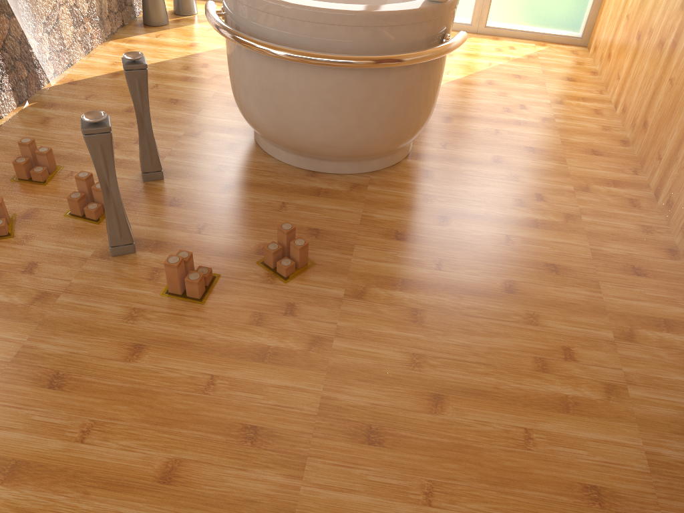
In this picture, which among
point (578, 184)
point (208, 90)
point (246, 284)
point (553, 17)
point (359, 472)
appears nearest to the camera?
point (359, 472)

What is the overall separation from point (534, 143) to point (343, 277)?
1322 millimetres

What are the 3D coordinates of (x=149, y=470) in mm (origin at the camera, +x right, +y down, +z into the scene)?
(-446, 495, 1371)

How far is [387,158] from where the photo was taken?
7.98 feet

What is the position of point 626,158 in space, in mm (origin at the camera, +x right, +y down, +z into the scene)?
(1279, -440, 2666)

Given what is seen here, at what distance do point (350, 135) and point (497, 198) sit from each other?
0.65m

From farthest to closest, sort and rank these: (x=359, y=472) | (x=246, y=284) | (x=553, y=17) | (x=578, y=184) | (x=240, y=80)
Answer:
1. (x=553, y=17)
2. (x=578, y=184)
3. (x=240, y=80)
4. (x=246, y=284)
5. (x=359, y=472)

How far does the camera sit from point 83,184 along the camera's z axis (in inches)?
81.1

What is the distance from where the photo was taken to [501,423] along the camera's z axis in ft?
5.04

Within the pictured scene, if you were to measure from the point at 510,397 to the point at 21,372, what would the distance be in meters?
1.30

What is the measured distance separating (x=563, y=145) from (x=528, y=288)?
3.50 feet

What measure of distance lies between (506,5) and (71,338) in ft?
10.7

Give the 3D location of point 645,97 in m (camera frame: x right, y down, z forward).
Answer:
(1.38, -0.72, 2.69)

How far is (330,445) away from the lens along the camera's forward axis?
1.45m

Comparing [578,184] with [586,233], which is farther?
[578,184]

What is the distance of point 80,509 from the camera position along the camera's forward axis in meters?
1.29

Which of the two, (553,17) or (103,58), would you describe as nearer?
(103,58)

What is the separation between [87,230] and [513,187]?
1.63m

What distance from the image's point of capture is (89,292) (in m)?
1.80

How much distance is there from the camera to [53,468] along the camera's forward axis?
4.46 ft

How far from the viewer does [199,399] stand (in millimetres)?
1528

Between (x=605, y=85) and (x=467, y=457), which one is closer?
(x=467, y=457)

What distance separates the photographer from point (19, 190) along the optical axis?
217 cm
